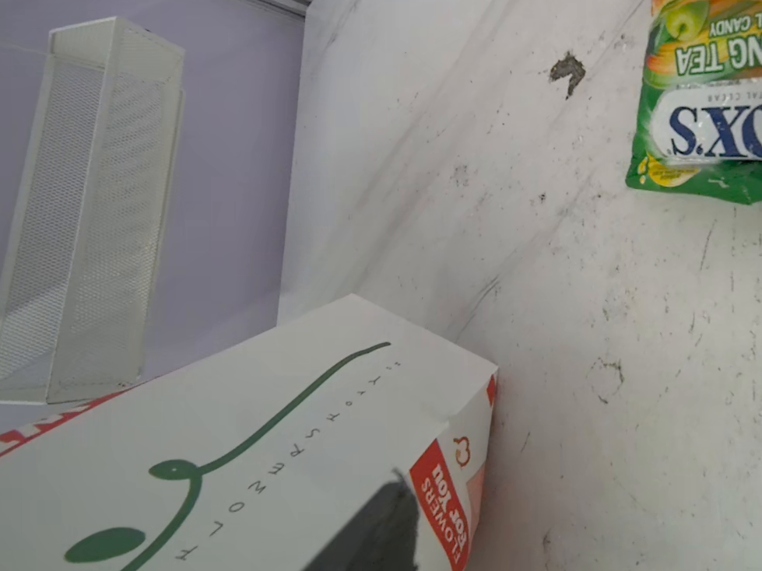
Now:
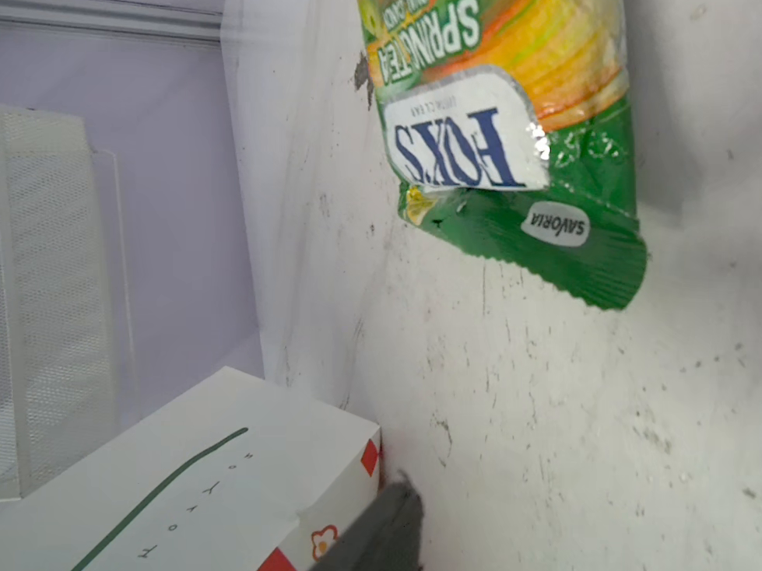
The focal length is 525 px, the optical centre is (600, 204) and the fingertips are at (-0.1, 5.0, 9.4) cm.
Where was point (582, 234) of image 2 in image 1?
out of view
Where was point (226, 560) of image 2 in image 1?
[401, 436]
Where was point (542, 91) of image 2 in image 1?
out of view
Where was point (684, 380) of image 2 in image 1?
out of view
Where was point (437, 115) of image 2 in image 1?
[743, 102]
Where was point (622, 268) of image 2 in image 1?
out of view
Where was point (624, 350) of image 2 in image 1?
out of view
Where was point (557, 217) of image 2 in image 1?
out of view
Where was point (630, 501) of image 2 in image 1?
out of view
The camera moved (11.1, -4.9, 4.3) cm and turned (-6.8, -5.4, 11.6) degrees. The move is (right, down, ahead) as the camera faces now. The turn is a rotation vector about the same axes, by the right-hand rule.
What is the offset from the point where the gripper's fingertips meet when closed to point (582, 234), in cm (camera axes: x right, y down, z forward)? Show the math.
In image 1: out of view, so can't triangulate
Depth ≈ 11.9 cm
Right of the camera = (x − centre x) × depth ÷ focal length = (582 − 600) × 11.9 ÷ 525 = -0.4 cm
Down from the camera = (y − centre y) × depth ÷ focal length = (234 − 204) × 11.9 ÷ 525 = 0.7 cm
From the fingertips = (right, down, depth) − fingertips = (-0.4, 0.7, 11.9) − (-0.1, 5.0, 9.4) = (-0.3, -4.3, 2.5) cm
Would closing now pinch that exact spot? no
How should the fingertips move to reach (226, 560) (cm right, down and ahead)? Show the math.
In image 1: (401, 436)
Lens distortion: small
Without the rotation = (401, 436) rotated by (6.8, 5.4, -11.6) degrees = (504, 388)
Parallax in x = 504 − 226 = 278 px
Pixels from centre = 504 − 600 = -96 px
Depth = (focal length × move right − pixels from centre × move ahead) ÷ parallax = (525 × 11.1 − (-96) × 4.3) ÷ 278 = (5827.5 − (-412.8)) ÷ 278 = 6240.3 ÷ 278 = 22.4 cm
Right of the camera ≈ -16.0 cm
Down from the camera ≈ 14.3 cm
From the fingertips = (right, down, depth) − fingertips = (-16.0, 14.3, 22.4) − (-0.1, 5.0, 9.4) = (-15.9, 9.3, 13.0) cm
Would closing now pinch that exact spot? no
